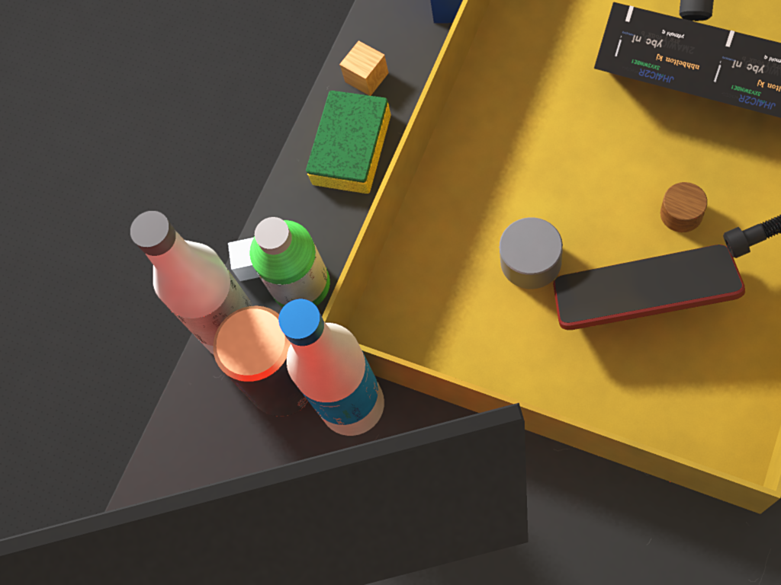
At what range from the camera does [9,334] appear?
196.2 cm

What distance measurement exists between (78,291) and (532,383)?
4.199 feet

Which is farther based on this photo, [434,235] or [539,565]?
[434,235]

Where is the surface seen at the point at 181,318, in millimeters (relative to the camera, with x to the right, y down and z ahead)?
(-179, 22, 878)

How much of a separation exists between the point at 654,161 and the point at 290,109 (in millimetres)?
1191

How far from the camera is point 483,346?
3.100 feet

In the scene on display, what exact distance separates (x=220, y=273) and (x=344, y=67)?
0.299 metres

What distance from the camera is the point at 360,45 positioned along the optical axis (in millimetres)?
1047

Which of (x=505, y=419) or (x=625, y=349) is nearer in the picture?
(x=505, y=419)

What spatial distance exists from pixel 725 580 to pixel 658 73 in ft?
1.494

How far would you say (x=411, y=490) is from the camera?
48.7cm

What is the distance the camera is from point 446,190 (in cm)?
100.8

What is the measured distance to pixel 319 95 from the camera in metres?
1.070

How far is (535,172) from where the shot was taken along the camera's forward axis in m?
1.003

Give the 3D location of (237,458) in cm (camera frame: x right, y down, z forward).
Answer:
(-14.0, 15.2, 93.9)

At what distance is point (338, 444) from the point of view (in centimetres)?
93.2
